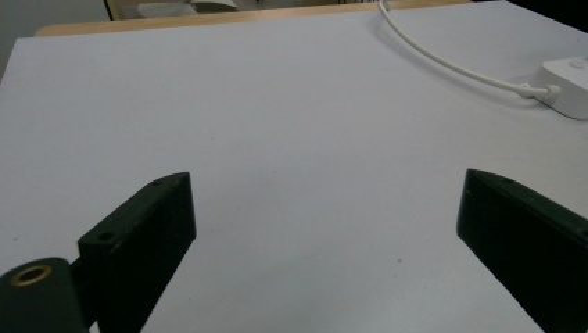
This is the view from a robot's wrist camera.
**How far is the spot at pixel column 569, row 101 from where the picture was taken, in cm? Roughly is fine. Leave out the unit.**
30

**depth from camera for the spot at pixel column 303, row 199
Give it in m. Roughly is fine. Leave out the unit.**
0.21

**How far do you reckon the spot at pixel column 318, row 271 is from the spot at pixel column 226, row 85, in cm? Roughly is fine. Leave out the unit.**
21

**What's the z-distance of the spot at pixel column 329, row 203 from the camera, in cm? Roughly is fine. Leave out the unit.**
21

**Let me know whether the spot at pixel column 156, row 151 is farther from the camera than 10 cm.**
yep

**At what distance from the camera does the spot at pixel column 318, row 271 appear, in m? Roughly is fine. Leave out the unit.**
0.17

